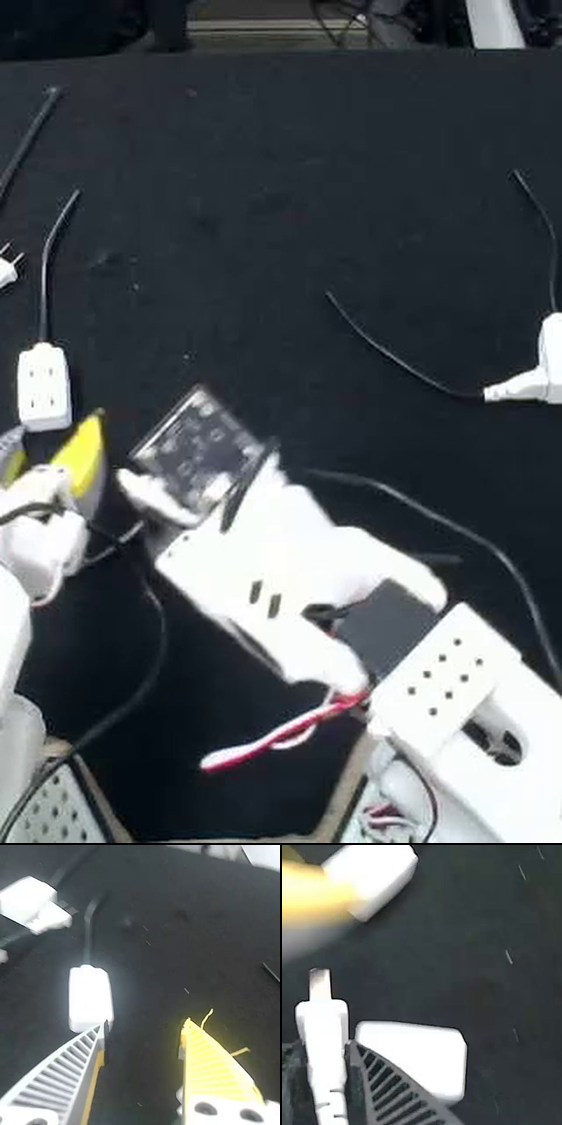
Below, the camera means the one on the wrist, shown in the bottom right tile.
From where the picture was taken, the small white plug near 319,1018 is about 12.2 cm away.
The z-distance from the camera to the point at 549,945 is 24.1 cm.
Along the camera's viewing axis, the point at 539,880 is 25.7 cm out.
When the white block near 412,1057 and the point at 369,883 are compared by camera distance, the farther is the point at 369,883.
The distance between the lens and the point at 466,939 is 23.2 cm.
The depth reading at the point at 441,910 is 23.5 cm.
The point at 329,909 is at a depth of 10.5 cm.
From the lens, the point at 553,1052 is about 21.7 cm away.
